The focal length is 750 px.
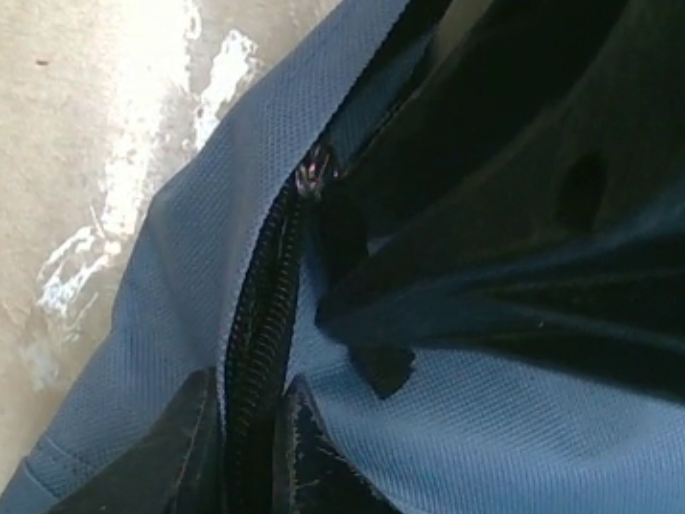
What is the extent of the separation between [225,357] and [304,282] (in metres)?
0.024

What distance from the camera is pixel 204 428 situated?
0.367ft

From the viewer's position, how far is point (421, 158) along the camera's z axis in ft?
0.421

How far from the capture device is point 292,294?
5.40 inches

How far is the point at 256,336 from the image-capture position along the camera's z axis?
5.21 inches

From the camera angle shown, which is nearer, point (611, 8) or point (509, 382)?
point (611, 8)

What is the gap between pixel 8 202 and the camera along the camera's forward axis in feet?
0.646

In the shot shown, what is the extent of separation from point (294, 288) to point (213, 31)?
104mm

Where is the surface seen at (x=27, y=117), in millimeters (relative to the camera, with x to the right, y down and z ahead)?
(-86, -38, 198)

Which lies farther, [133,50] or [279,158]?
[133,50]

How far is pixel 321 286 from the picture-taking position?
0.486ft

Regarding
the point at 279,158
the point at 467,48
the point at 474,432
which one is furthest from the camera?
the point at 474,432

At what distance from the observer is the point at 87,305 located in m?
0.201

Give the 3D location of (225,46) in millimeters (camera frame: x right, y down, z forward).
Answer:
(-33, -59, 210)

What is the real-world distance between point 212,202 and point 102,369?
4.4 centimetres

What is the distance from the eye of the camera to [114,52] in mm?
203

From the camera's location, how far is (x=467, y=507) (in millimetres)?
168

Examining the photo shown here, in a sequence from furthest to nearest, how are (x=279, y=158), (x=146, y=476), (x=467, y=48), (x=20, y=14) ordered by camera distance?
1. (x=20, y=14)
2. (x=279, y=158)
3. (x=467, y=48)
4. (x=146, y=476)

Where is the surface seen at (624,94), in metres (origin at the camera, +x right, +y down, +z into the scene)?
(0.026, -0.015, 0.070)

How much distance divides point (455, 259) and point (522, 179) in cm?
1.7

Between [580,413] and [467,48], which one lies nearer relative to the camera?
[467,48]

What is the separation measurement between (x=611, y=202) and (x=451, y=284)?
0.038m
